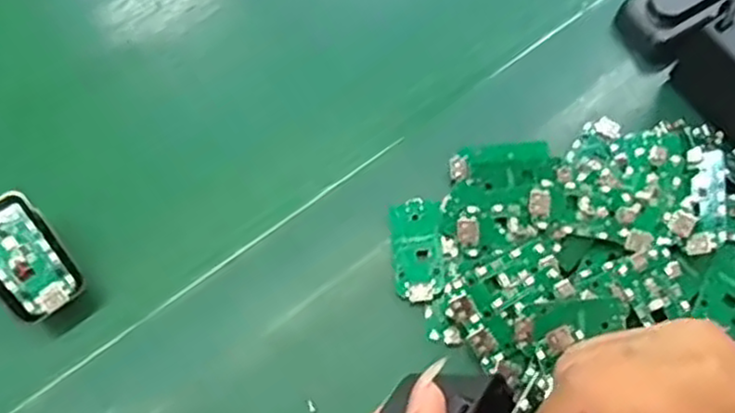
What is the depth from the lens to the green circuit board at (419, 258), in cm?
41.7
